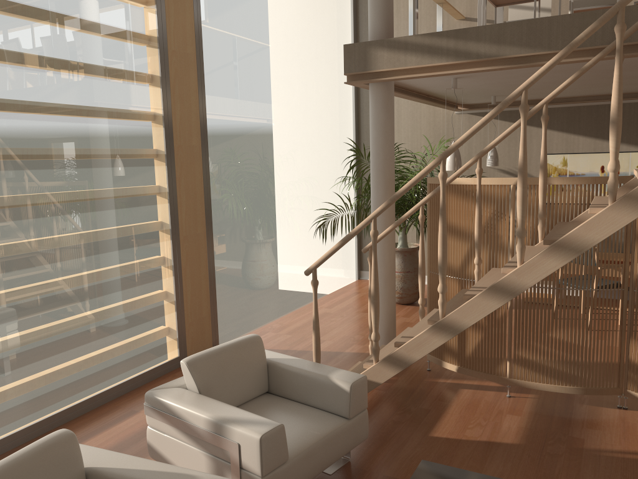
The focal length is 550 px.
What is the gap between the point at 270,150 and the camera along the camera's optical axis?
612 centimetres

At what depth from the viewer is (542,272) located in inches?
113

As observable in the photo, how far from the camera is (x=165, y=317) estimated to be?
15.7ft

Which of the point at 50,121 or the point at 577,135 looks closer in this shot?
the point at 50,121

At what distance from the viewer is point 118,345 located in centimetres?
433

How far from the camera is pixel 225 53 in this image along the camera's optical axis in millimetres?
5361

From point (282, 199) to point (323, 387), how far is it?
11.5 feet

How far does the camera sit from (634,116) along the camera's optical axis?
255 inches

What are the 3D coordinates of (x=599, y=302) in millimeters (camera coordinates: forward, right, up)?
(3835, 1948, -439)

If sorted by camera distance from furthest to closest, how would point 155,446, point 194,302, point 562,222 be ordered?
point 194,302
point 562,222
point 155,446

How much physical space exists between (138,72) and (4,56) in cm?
110

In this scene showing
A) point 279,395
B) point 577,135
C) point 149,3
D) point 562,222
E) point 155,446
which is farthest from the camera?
point 577,135

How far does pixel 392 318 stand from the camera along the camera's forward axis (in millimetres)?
4685

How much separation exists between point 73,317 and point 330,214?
3.55 metres

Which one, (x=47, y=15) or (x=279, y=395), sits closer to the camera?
(x=279, y=395)

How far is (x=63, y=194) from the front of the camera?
3845mm

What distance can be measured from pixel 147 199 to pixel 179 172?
0.45m

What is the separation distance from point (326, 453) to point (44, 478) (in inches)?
53.5

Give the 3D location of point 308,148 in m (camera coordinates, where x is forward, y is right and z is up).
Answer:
(6.89, -0.13, 1.14)

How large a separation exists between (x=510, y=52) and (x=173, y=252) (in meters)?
3.12

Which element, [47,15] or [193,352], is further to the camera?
[193,352]

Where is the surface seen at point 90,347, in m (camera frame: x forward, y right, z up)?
(4.10, -1.69, -0.80)

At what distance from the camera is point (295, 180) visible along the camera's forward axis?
6.62m
